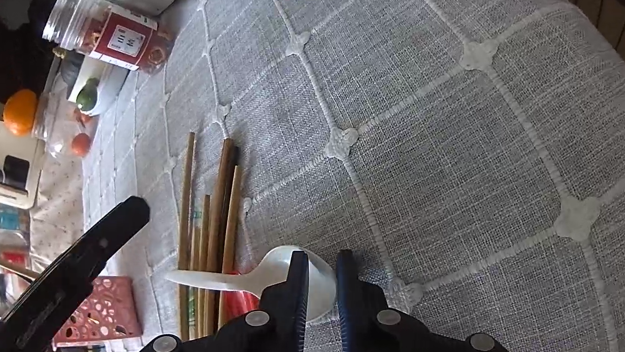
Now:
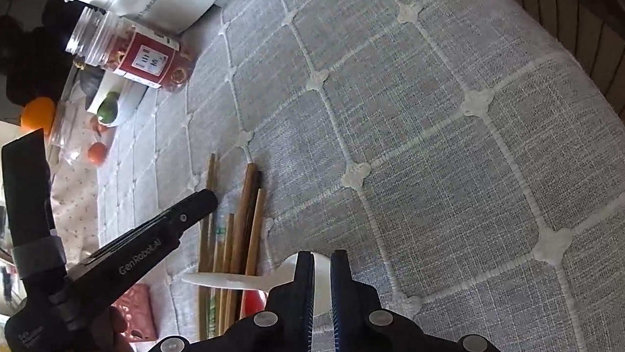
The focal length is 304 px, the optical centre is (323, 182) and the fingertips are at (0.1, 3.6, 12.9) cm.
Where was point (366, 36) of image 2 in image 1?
out of view
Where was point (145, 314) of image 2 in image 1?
[129, 308]
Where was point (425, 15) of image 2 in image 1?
out of view
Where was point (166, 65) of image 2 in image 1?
[143, 45]
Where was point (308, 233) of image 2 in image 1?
[289, 213]
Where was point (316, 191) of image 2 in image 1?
[298, 164]
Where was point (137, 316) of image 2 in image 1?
[120, 311]
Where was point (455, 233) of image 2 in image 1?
[460, 206]
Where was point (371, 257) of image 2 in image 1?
[362, 238]
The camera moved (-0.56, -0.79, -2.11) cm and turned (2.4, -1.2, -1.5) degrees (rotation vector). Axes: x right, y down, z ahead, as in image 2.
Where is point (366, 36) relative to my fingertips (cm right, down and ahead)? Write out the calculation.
Match in image 1: out of view, so can't triangulate
Depth ≈ 16.6 cm
Right of the camera ≈ 2.5 cm
Down from the camera ≈ -8.7 cm
From the fingertips = (right, down, depth) - fingertips = (2.5, -8.7, 16.6) - (0.1, 3.6, 12.9) = (2.4, -12.3, 3.7) cm
Would the fingertips close on that exact spot? no
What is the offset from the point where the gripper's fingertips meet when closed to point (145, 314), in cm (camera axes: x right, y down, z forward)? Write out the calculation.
Match in image 1: (129, 308)
Lens distortion: too large to triangulate
Depth ≈ 26.4 cm
Right of the camera ≈ -19.2 cm
Down from the camera ≈ 14.2 cm
From the fingertips = (right, down, depth) - fingertips = (-19.2, 14.2, 26.4) - (0.1, 3.6, 12.9) = (-19.3, 10.6, 13.5) cm
Would the fingertips close on that exact spot? no
